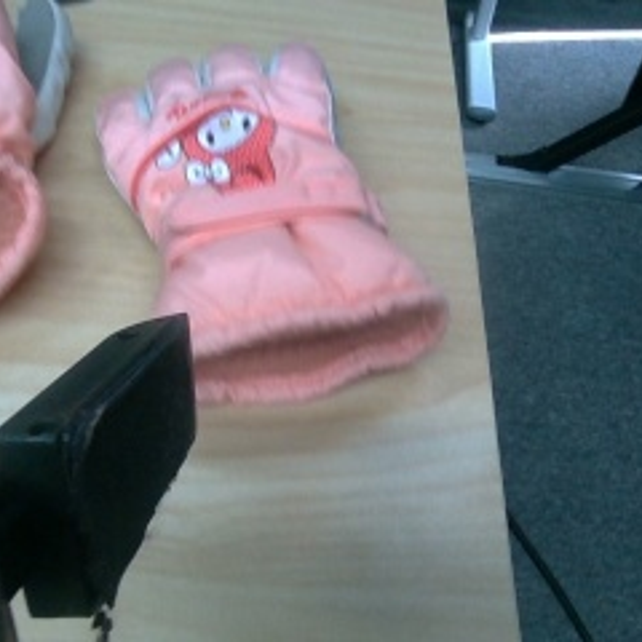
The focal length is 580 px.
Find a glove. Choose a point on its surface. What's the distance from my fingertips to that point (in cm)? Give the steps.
Where the fingertips would meet: pixel (414, 354), depth ≈ 11.2 cm
Glove: pixel (316, 308), depth ≈ 17.1 cm
Ahead = object depth − fingertip depth = 17.1 − 11.2 = 5.9 cm
Right of the fingertips ≈ -2.4 cm
Down from the fingertips ≈ -1.0 cm
Straight-line distance = √(ahead² + right² + down²) = √(5.9² + (-2.4)² + (-1.0)²) = 6.4 cm
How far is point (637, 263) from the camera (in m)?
1.155
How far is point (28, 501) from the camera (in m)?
0.062
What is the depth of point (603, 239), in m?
1.186
